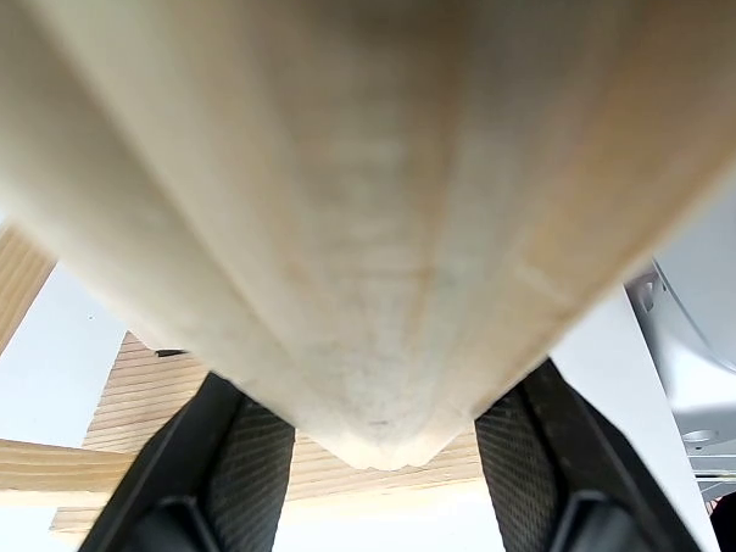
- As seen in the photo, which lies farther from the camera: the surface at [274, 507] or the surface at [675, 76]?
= surface at [274, 507]
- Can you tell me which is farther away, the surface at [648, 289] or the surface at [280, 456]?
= surface at [648, 289]
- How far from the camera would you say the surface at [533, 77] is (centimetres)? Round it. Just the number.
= 4
